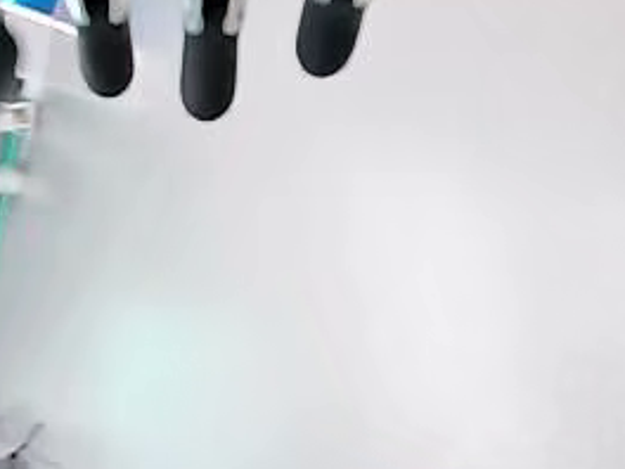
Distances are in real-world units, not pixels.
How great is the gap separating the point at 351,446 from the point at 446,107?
58.8 centimetres

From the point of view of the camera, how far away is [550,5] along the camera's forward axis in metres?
1.207

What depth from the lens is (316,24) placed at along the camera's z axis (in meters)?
0.177

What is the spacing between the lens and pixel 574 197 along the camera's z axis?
1.082 metres

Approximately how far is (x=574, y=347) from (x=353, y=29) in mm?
916

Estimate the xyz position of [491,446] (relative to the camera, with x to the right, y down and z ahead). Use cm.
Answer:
(22.9, 28.5, 108.7)

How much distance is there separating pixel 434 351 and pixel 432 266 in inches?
5.47

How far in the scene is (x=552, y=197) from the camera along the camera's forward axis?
1.113 metres

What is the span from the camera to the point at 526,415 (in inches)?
41.59

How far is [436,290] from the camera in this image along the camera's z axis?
1.253m

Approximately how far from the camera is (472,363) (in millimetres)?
1155

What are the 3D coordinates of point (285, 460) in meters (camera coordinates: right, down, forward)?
(-0.051, 0.438, 1.465)

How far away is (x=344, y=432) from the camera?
52.97 inches

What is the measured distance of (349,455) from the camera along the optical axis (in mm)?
1325

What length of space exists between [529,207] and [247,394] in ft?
2.442

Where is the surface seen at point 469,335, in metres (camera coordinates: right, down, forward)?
(0.217, 0.147, 1.174)
